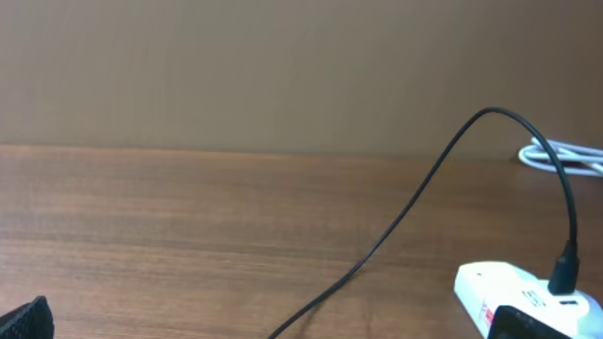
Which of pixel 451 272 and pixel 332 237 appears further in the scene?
pixel 332 237

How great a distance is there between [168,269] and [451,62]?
0.422 metres

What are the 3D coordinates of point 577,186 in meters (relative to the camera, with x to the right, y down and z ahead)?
(0.336, 0.020, 0.574)

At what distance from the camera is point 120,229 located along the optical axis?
0.450m

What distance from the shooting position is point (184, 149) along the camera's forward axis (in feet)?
2.072

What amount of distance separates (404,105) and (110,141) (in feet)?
1.352

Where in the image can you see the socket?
(533, 302)

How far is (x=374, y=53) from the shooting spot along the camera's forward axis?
0.576 metres

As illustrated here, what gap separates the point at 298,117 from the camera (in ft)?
2.020

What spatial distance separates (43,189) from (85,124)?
0.135 meters

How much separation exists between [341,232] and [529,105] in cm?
32.7

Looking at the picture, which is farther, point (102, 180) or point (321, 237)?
point (102, 180)

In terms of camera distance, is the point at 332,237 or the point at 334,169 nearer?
the point at 332,237

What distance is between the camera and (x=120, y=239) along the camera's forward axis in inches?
17.12

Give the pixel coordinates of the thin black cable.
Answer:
(395, 223)

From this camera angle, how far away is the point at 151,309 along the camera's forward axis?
0.354 meters

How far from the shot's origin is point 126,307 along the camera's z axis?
352 mm

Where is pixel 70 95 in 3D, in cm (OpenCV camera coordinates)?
(-32.0, -10.2, 60.2)

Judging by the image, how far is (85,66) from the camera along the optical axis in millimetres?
584
